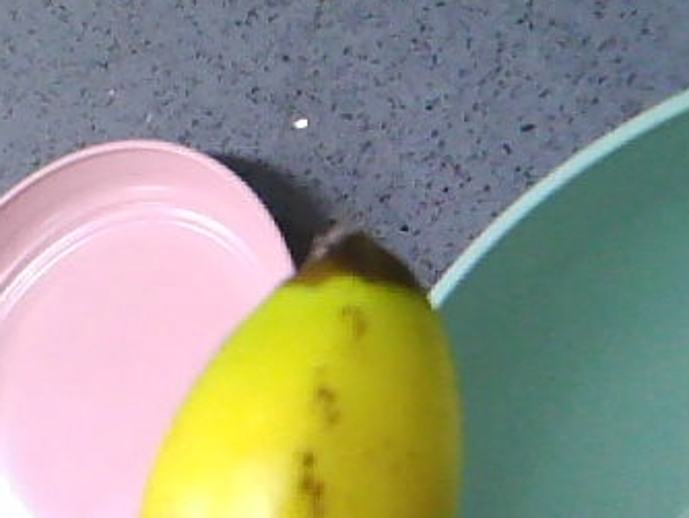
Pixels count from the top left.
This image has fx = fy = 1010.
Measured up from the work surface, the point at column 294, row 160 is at 0 centimeters.
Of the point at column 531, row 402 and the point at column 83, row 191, the point at column 531, row 402 is higher.
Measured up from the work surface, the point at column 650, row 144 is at 9 centimeters.
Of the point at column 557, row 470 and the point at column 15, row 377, the point at column 15, row 377 is lower.
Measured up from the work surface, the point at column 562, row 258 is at 8 centimeters.
